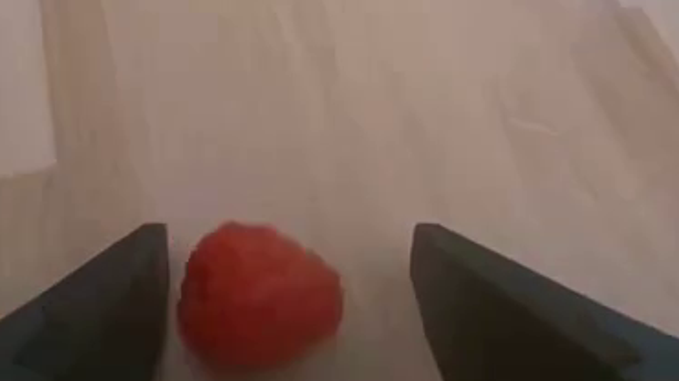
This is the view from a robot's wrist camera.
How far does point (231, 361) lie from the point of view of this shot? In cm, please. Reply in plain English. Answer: From the lens, point (231, 361) is about 10.1 centimetres away.
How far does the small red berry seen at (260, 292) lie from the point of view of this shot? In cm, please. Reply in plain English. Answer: From the lens, the small red berry seen at (260, 292) is about 9.8 centimetres away.
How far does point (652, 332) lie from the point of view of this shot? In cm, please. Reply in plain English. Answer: From the lens, point (652, 332) is about 7.5 centimetres away.
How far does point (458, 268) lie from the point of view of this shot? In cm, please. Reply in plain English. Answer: From the lens, point (458, 268) is about 9.2 centimetres away.
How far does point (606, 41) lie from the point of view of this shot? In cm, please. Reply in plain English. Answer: From the lens, point (606, 41) is about 15.3 centimetres away.
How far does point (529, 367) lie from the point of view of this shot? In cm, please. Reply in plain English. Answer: From the lens, point (529, 367) is about 7.8 centimetres away.
